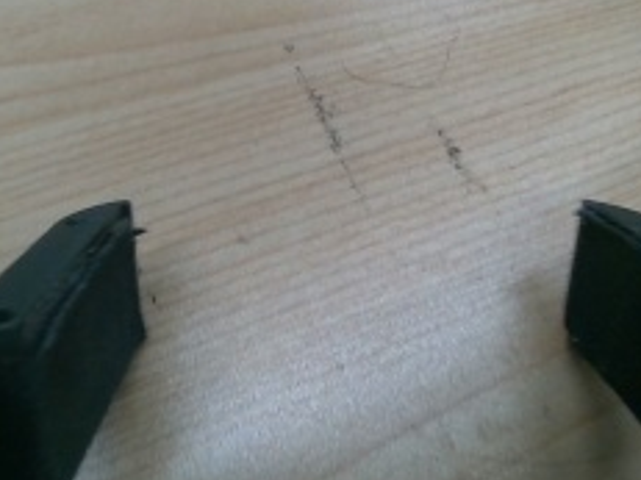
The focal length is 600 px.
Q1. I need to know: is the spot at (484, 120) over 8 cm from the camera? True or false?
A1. true

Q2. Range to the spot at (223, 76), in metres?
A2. 0.127 m

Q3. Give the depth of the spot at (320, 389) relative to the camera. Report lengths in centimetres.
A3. 10.1 cm

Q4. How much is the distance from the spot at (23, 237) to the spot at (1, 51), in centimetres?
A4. 4.7 cm

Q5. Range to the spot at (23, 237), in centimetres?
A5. 11.0 cm

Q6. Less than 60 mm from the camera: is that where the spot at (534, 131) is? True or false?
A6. false

